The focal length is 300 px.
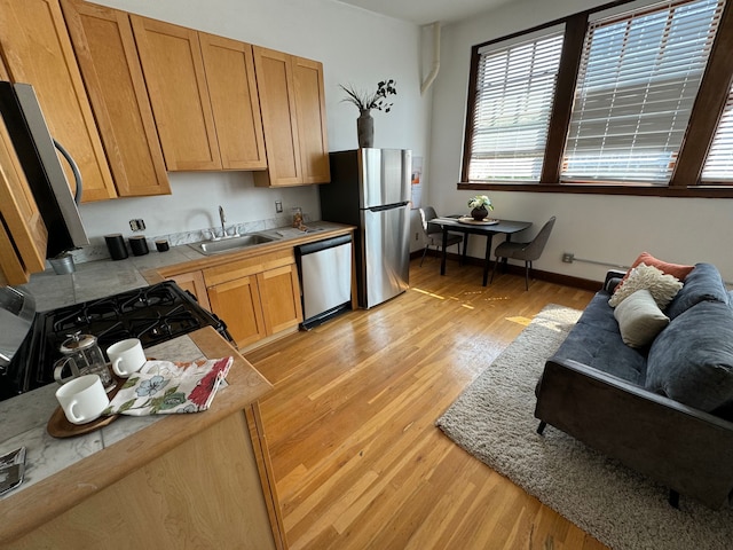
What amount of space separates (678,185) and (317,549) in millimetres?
3933

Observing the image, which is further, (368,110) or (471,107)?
(471,107)

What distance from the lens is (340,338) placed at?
2666 mm

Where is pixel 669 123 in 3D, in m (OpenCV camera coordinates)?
(2.73, -1.37, 2.71)

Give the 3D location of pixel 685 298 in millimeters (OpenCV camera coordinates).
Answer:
(1697, 125, 1601)

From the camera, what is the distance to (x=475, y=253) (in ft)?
14.3

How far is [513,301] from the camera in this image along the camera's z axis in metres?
3.24

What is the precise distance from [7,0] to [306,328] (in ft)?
8.27

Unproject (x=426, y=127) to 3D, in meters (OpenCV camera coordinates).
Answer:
(0.85, -2.09, 4.27)

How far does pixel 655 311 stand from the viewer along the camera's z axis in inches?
64.8

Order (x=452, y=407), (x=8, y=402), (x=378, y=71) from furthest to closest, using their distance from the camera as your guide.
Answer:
(x=378, y=71) → (x=452, y=407) → (x=8, y=402)

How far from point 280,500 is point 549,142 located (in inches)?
159

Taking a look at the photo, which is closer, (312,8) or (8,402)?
(8,402)

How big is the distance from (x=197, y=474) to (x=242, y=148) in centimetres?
221

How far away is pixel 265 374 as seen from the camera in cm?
225

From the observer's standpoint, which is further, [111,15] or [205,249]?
[205,249]

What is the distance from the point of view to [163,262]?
2012 mm

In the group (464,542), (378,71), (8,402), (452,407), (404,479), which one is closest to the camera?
(8,402)

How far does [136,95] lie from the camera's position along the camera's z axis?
6.02 feet

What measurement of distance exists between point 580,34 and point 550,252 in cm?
221

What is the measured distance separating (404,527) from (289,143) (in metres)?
2.67

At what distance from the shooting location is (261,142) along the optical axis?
240cm

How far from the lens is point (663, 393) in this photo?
123 cm
